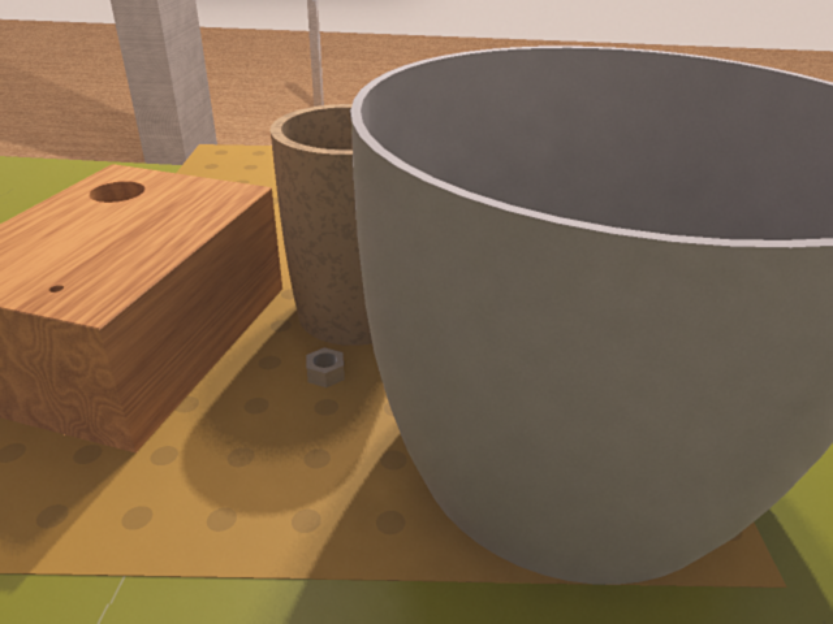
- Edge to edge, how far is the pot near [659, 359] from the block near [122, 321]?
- 3.2 inches.
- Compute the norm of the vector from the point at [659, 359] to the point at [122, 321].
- 7.2 inches.
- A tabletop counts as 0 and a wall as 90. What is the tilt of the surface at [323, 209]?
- 89°.
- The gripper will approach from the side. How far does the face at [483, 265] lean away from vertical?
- 0°.
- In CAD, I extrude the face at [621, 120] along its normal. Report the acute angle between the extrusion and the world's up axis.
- 88°.
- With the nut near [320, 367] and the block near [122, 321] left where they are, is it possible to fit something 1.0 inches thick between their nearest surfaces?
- Yes.
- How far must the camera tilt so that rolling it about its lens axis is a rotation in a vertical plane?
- 34°.
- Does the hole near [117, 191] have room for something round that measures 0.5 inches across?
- Yes.
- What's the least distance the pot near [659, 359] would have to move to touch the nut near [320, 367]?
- 1.4 inches.
